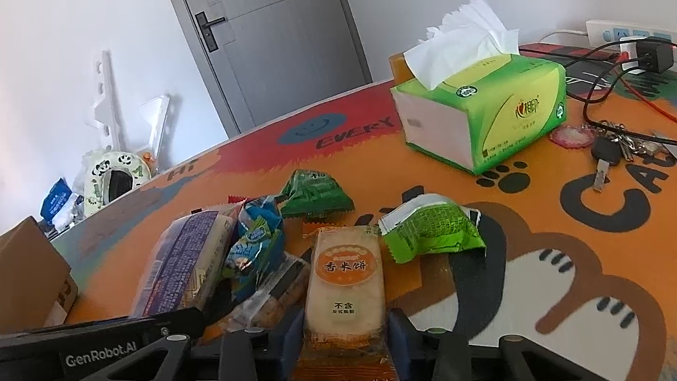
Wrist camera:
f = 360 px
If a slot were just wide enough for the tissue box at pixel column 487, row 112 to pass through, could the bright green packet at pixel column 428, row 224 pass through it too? yes
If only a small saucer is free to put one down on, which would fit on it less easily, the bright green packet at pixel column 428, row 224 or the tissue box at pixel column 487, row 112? the tissue box
